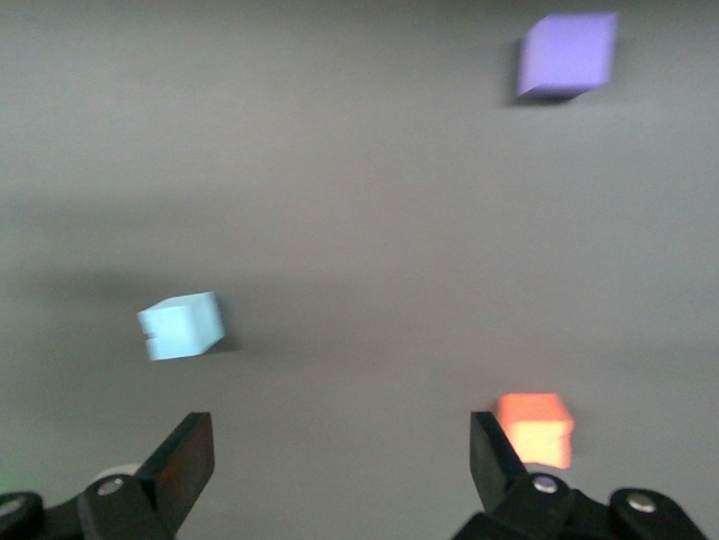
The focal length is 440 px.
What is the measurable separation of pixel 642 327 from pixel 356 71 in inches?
17.59

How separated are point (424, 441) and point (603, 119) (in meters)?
0.44

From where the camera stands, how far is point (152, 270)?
56.8cm

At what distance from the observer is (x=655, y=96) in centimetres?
45.9

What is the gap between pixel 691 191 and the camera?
0.48m

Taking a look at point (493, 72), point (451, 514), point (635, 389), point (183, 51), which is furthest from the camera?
point (451, 514)

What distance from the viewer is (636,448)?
55.0 centimetres

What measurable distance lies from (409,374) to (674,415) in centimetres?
33.0

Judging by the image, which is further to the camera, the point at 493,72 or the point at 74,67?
the point at 74,67

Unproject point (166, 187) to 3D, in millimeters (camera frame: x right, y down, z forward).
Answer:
(-237, -102, 540)

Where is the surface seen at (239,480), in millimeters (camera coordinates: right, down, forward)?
(-173, 302, 626)

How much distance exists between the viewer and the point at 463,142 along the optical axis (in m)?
0.49

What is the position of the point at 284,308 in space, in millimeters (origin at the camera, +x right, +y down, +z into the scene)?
(-95, 49, 560)

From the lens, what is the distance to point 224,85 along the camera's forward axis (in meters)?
0.50

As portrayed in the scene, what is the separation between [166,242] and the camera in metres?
0.56

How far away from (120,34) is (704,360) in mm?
784

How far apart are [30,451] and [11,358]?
15.0 cm

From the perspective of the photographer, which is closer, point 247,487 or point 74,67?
point 74,67

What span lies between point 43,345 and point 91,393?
3.70 inches

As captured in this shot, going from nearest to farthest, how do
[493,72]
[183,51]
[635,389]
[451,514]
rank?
1. [493,72]
2. [183,51]
3. [635,389]
4. [451,514]

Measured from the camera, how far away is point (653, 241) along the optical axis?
1.615 feet

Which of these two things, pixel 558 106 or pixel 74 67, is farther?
pixel 74 67

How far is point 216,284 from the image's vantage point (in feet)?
1.85
